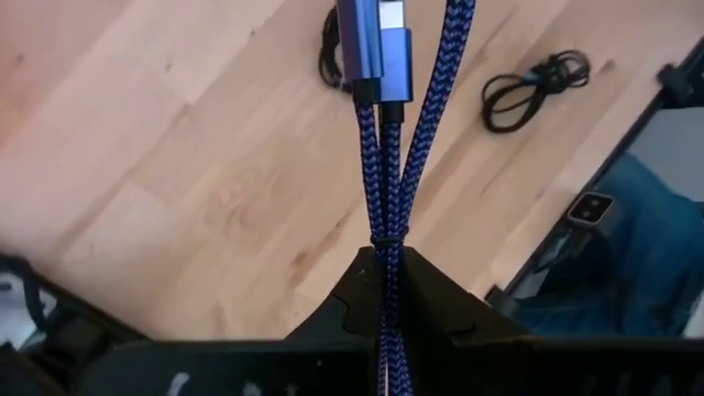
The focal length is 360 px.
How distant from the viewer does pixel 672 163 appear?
1.626ft

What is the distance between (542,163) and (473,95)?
13.1 cm

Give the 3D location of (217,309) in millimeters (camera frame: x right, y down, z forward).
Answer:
(-146, 115, 375)

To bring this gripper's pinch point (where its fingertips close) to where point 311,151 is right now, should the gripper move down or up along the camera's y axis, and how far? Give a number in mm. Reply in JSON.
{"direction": "up", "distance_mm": 72}

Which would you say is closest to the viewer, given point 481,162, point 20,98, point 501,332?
point 501,332

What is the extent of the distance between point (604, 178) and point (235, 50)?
481mm

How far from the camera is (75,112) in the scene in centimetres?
31.9

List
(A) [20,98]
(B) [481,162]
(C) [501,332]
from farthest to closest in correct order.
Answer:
(B) [481,162]
(A) [20,98]
(C) [501,332]

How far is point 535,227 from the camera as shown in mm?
460

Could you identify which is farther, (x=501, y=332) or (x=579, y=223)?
(x=579, y=223)

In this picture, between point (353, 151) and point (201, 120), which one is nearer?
point (201, 120)

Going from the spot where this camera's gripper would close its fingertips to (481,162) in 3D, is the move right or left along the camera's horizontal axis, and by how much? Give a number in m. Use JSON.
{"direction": "right", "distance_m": 0.141}

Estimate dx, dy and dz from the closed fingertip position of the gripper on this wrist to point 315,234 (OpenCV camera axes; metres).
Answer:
(-0.054, 0.018, 0.280)

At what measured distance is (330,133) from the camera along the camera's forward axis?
1.239 ft

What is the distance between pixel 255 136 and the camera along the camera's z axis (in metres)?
0.360

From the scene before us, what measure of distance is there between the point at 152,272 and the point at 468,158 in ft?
1.194

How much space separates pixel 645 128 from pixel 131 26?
62.3 cm

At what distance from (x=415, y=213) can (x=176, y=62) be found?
29.1 centimetres

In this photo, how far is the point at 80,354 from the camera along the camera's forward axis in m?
0.287

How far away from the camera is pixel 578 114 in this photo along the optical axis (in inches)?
17.73

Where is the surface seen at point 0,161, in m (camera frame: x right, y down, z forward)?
(-0.312, -0.035, 0.310)

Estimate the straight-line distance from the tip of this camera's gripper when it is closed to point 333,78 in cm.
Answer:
28.7

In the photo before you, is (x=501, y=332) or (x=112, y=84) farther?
(x=112, y=84)

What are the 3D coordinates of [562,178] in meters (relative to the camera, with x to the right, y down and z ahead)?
(0.269, -0.029, 0.459)

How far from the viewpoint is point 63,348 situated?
27.7cm

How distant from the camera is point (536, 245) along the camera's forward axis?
0.465 meters

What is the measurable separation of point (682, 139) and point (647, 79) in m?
0.104
